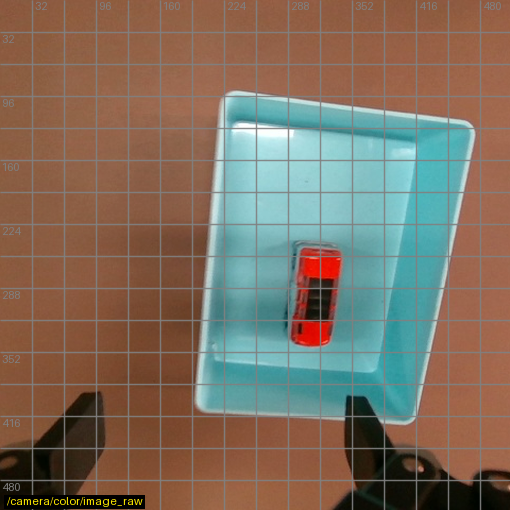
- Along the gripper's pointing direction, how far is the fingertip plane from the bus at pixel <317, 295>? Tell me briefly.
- 28.6cm more.
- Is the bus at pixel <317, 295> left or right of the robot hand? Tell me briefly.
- The bus at pixel <317, 295>? right.
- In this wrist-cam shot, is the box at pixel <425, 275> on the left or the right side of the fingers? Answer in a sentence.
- It's right for the box at pixel <425, 275>.
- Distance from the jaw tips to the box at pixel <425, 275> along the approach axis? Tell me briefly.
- Roughly 27.2cm ahead of the tips.
